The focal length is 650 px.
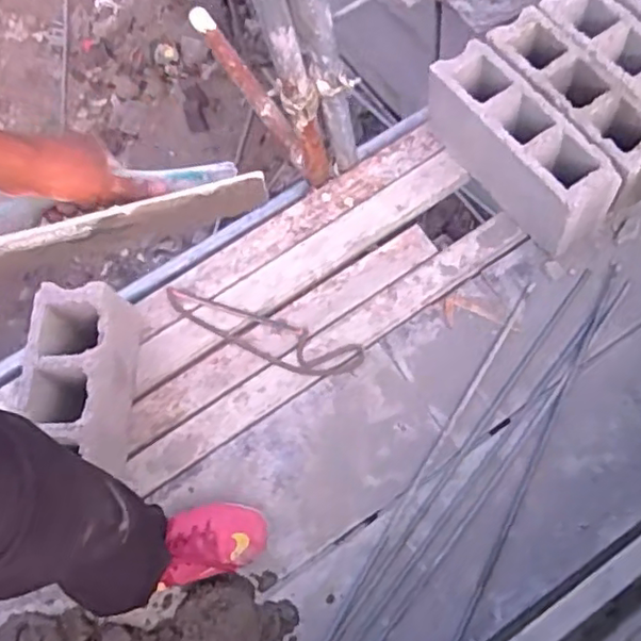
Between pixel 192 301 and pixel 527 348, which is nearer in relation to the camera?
pixel 527 348

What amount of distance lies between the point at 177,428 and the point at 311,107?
0.654 metres

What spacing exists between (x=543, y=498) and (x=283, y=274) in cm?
66.8

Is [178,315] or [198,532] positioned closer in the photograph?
[198,532]

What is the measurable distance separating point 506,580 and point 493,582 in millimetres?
24

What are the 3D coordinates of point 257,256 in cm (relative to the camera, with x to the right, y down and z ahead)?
(-13.2, -13.8, 138.8)

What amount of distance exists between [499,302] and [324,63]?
0.560 m

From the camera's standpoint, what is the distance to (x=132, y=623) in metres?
1.168

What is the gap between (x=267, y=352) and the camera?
1297 millimetres

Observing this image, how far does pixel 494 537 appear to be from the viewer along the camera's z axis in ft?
3.624

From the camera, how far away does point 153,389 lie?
131.0 cm

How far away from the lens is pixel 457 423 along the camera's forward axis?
1193 mm

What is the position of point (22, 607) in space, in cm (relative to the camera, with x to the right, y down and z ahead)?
(-51.7, 50.1, 119.6)

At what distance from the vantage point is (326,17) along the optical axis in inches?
40.01

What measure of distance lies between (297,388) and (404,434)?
223 mm

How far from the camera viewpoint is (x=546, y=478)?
114.9 centimetres

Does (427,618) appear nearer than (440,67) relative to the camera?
Yes

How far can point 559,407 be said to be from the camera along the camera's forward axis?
1.185 meters

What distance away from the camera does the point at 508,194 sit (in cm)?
129.8

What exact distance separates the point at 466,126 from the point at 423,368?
0.499 m

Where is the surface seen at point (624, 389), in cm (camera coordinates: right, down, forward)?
(56.4, 12.7, 116.5)
